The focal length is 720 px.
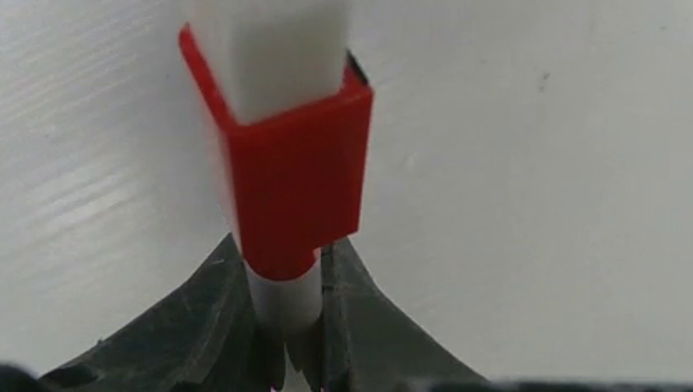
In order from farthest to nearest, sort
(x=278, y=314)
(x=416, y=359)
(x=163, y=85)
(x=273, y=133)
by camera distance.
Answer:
(x=163, y=85), (x=278, y=314), (x=416, y=359), (x=273, y=133)

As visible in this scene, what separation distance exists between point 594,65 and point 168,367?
0.159m

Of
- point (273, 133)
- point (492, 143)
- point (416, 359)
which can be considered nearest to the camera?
point (273, 133)

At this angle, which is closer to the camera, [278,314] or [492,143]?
[278,314]

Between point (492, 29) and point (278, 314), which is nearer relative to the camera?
point (278, 314)

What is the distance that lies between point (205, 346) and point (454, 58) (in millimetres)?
127

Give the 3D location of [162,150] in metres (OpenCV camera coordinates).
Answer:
(-0.048, -0.012, 0.184)

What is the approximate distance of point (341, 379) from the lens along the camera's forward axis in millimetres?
75

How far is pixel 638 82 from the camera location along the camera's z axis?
204 millimetres

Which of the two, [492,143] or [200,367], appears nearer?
[200,367]

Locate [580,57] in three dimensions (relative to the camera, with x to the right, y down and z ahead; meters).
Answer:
(0.064, -0.038, 0.197)

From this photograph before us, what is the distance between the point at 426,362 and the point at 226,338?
2.5 cm

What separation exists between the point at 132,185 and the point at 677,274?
17.0cm

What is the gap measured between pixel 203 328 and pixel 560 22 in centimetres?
14.0

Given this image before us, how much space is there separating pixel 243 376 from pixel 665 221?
6.64 inches

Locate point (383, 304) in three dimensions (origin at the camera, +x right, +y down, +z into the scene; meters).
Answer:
(0.005, 0.015, 0.101)

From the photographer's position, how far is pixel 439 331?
0.734ft

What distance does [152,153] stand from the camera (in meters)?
0.184

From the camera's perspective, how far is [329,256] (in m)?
0.121

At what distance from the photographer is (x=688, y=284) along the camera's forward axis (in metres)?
0.236

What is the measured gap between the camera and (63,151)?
0.589 feet

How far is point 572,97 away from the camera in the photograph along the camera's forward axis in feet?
0.661

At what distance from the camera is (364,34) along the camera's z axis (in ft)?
0.599
